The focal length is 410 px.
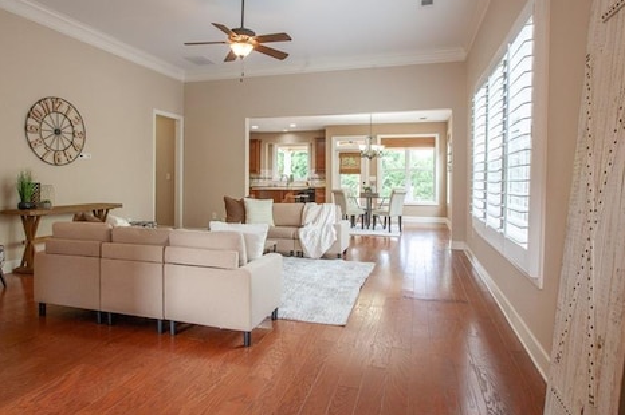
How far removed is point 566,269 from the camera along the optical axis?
198 centimetres

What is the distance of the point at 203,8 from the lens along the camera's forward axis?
16.3 ft

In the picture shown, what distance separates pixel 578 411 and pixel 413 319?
1.87 metres

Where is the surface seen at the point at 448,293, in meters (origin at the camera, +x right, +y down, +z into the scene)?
(1.39, 0.88, 4.33)

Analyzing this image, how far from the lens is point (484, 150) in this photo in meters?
4.81

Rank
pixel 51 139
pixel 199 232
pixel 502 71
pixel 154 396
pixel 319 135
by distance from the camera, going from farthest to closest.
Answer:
pixel 319 135, pixel 51 139, pixel 502 71, pixel 199 232, pixel 154 396

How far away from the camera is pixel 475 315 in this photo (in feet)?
12.0

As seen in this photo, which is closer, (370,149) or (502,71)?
(502,71)

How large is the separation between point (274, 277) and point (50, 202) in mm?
3430

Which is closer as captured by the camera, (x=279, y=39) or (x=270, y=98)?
(x=279, y=39)

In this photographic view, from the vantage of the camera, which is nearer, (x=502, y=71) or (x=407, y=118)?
(x=502, y=71)

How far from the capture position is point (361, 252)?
6.50 metres

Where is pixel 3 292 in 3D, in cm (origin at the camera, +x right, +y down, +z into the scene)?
(-316, 86, 410)

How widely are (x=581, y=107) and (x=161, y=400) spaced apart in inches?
100

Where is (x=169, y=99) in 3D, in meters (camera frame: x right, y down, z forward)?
(-2.83, -2.14, 7.78)

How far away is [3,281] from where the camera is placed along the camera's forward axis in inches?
167

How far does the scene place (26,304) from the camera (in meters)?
3.73

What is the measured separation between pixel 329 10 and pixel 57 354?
4.66 meters

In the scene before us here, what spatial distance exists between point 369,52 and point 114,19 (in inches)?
159

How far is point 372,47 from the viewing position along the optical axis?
21.7 feet

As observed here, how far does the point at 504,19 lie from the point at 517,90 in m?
0.96

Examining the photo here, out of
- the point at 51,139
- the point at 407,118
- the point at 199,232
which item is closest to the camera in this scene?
the point at 199,232

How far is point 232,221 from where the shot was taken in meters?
6.12
